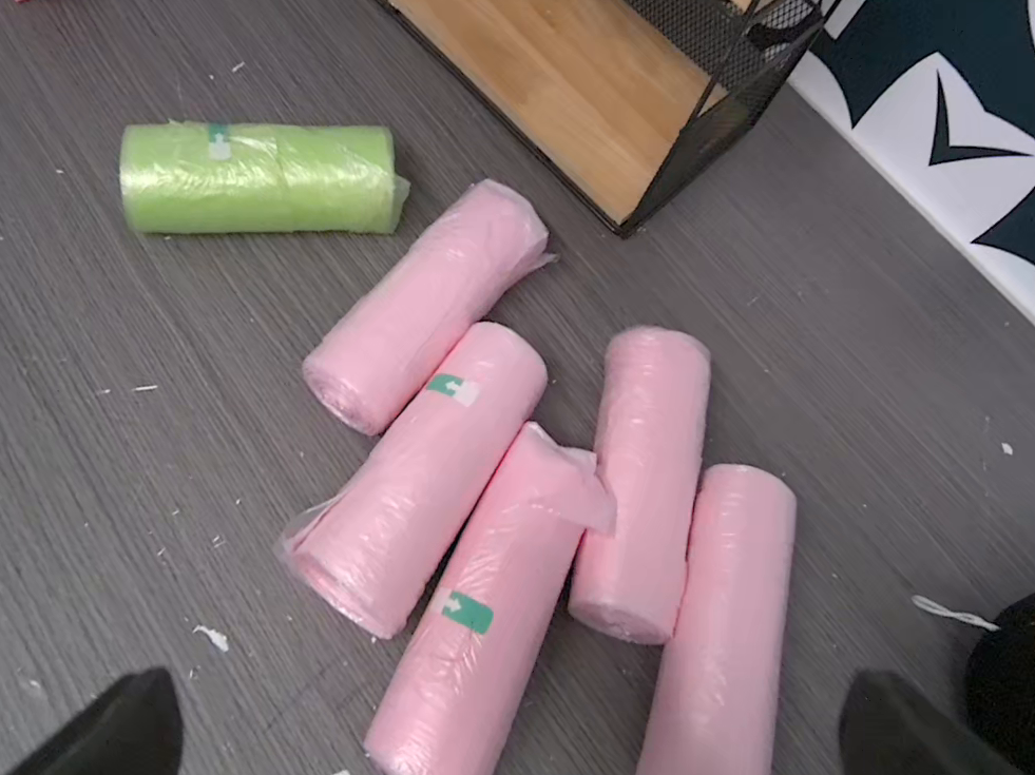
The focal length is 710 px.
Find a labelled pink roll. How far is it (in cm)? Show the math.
Pixel: (705, 760)
Opposite edges: (663, 651), (780, 663)
Size in pixels = sqrt((780 - 663)**2 + (663 - 651)**2) = 118 px
Actual size ~ 4.9 cm
Depth = focal length * actual size / size in pixels = 710 * 4.9 / 118 = 29.5 cm
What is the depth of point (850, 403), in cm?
43.1
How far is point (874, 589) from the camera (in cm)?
37.7
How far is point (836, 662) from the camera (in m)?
0.35
